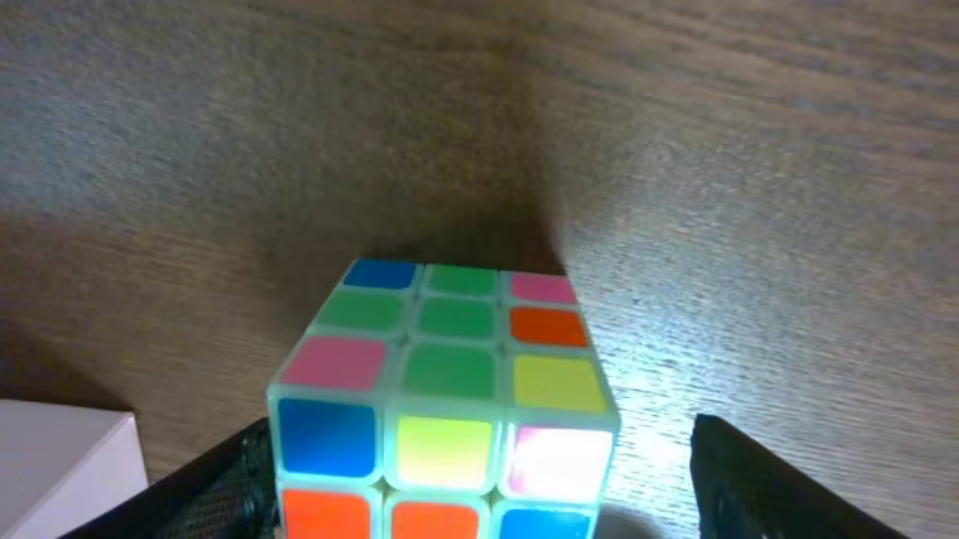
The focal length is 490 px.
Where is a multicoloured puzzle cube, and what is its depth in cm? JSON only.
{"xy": [444, 416], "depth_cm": 7.5}
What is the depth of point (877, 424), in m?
0.143
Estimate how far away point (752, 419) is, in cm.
14.3
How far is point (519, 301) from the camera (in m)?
0.108
